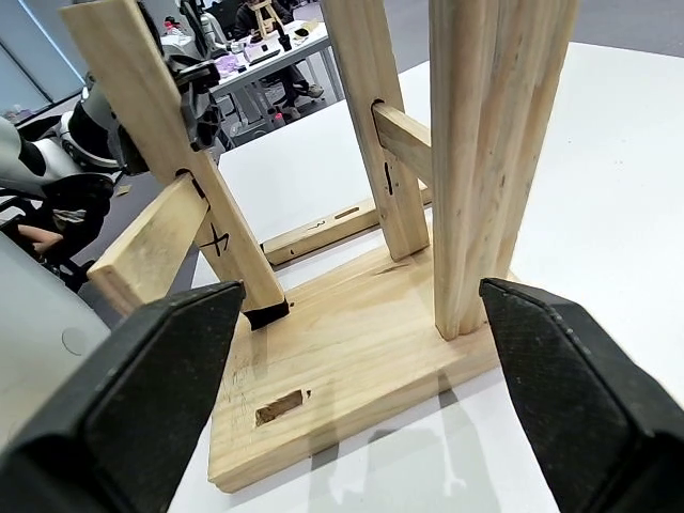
### The spot at column 342, row 376 is how far from the camera, in inches? Format: JSON
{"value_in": 8.6}

### Say how far the spot at column 450, row 393 is from the spot at column 342, row 376. (in inches) Format: JSON
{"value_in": 2.8}

### Need depth of the spot at column 316, row 243 from the camera. (in inches) Format: JSON
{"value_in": 14.4}

### For my depth test, please say which of the spot at column 515, row 42 and the spot at column 144, row 46 is the farther object. Format: JSON
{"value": "spot at column 144, row 46"}

### camera to the spot at column 439, row 378 distance pls
(in inches) Format: JSON
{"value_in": 8.0}

